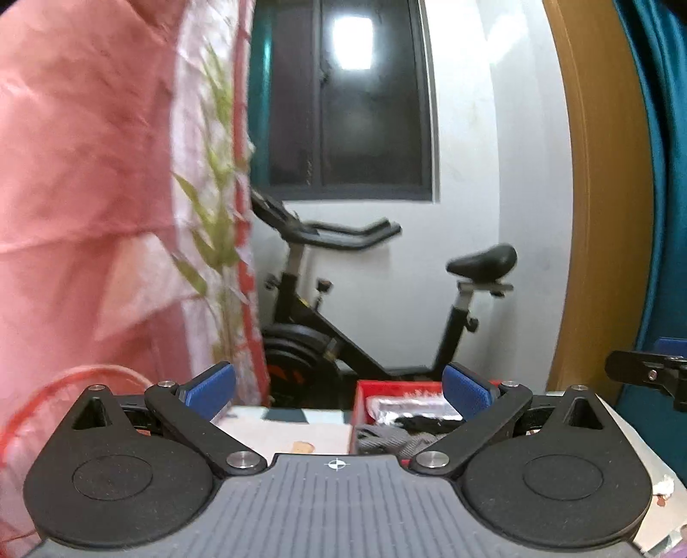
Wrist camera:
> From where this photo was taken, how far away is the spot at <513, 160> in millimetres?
1017
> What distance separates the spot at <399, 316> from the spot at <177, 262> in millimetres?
999
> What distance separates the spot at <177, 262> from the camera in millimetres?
505
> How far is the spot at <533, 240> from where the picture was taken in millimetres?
927
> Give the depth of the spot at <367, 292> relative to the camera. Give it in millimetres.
1322
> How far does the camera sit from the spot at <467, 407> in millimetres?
106
